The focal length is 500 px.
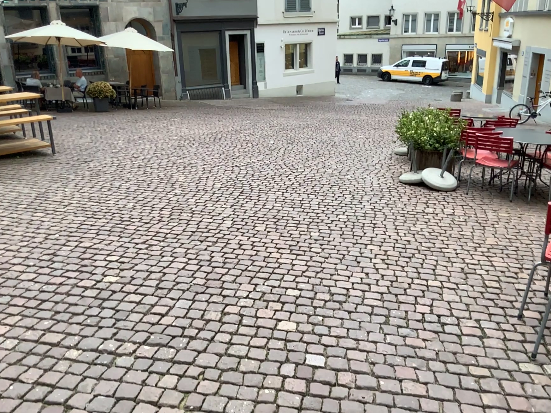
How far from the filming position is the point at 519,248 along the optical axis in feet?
14.8

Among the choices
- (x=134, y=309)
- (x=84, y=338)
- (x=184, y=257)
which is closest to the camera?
(x=84, y=338)

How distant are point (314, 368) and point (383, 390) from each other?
348 mm

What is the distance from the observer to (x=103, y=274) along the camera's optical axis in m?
3.56

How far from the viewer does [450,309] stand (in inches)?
126

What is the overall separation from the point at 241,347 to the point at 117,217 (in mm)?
2738

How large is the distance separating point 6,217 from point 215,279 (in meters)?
2.60

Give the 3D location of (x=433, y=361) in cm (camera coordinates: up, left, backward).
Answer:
(-80, -81, -261)

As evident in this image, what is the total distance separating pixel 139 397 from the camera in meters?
2.25

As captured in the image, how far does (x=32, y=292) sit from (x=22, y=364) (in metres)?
0.86

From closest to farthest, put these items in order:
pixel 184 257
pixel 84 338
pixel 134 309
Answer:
pixel 84 338 < pixel 134 309 < pixel 184 257

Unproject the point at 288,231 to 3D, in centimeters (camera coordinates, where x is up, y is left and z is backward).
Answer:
(-24, -12, -473)

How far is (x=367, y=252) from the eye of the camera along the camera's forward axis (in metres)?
4.20

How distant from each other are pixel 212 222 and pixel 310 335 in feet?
7.64

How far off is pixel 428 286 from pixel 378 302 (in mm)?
505

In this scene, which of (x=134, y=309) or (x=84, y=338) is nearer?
(x=84, y=338)

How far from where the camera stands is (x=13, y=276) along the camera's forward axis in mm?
3483

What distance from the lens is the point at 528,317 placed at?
315cm

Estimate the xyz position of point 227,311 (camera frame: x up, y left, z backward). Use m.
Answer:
(-0.65, 0.30, -3.08)

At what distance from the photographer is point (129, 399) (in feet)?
7.32

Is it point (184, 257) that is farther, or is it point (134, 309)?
point (184, 257)

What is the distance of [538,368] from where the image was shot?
2.58 meters
